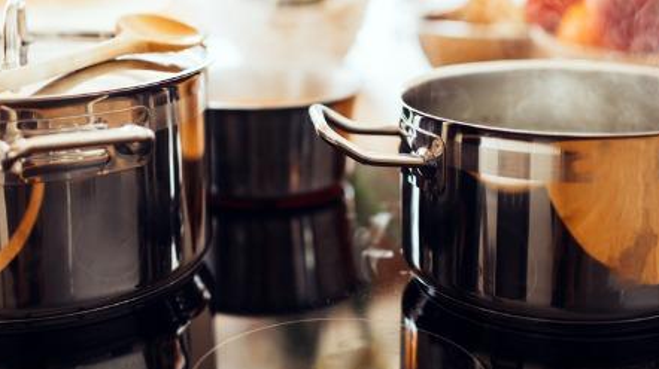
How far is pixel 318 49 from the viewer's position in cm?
123

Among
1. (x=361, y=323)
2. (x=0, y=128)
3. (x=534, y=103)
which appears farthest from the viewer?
(x=534, y=103)

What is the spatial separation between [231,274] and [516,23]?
0.56 metres

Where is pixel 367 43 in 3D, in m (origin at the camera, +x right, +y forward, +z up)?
(0.06, 1.50, 0.21)

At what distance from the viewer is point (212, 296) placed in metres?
0.67

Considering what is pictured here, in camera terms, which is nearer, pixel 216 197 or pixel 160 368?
pixel 160 368

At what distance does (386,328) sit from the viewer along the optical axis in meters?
0.62

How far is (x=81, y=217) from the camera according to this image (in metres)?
0.56

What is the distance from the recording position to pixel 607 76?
2.38 ft

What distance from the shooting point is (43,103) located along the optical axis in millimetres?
530

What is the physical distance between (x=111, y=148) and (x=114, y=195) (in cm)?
3

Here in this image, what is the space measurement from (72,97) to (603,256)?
11.5 inches

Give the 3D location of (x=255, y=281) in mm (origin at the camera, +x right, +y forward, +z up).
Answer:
(-50, 704, -66)

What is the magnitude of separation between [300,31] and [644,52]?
44 centimetres

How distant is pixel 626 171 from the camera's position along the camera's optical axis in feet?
1.79

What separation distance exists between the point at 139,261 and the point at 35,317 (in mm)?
65

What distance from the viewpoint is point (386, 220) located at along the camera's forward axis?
812 millimetres

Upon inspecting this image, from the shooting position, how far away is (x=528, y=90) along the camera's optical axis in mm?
740

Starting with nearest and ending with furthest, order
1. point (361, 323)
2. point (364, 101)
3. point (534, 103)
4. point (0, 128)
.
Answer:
1. point (0, 128)
2. point (361, 323)
3. point (534, 103)
4. point (364, 101)

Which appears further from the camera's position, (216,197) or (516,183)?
(216,197)

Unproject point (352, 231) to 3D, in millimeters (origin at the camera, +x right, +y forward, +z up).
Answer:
(17, 789, -36)

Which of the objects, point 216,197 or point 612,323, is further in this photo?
point 216,197

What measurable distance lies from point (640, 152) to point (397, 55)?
2.91ft
